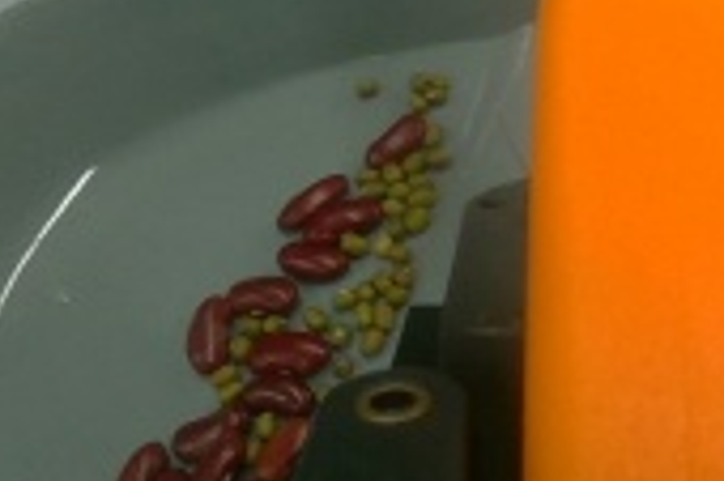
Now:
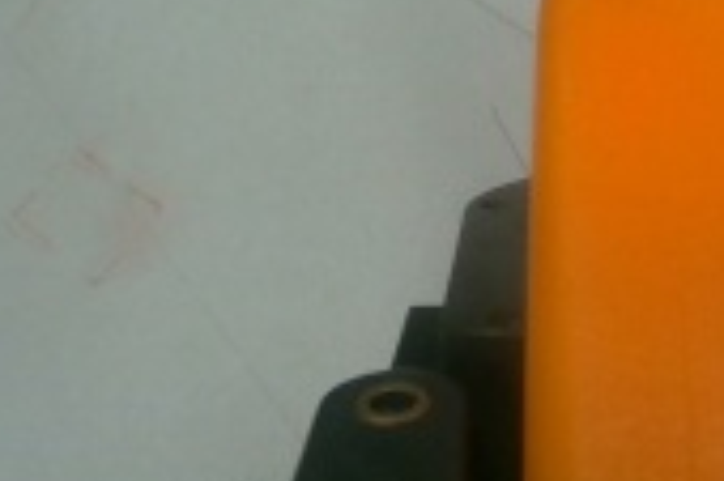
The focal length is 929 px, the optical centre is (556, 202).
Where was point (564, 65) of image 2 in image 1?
moved
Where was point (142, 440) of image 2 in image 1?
out of view
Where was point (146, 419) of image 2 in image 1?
out of view
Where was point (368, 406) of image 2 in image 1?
on the gripper
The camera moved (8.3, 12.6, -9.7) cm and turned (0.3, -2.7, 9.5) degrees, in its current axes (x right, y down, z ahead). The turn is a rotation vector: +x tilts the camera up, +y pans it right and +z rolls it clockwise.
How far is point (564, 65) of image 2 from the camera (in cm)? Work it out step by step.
Match in image 1: it moved, so can't triangulate
Depth by eye ~ 8.4 cm
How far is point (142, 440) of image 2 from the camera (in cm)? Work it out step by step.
Match in image 1: out of view, so can't triangulate
Depth by eye ~ 18.5 cm
